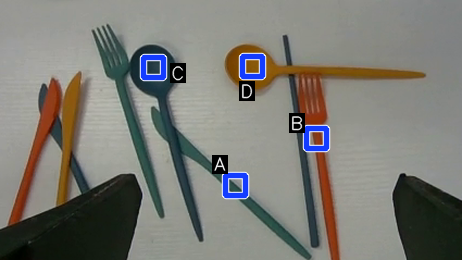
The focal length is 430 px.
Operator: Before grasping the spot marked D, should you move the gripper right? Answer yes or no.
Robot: No
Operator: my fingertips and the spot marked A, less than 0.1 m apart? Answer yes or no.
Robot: No
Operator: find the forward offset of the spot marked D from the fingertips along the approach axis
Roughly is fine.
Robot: 0.20 m
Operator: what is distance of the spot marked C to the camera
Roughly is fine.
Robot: 0.37 m
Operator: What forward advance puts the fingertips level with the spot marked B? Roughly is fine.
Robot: 0.15 m
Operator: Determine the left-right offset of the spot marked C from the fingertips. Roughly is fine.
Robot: Left 0.10 m
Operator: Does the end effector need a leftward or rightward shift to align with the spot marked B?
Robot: Right
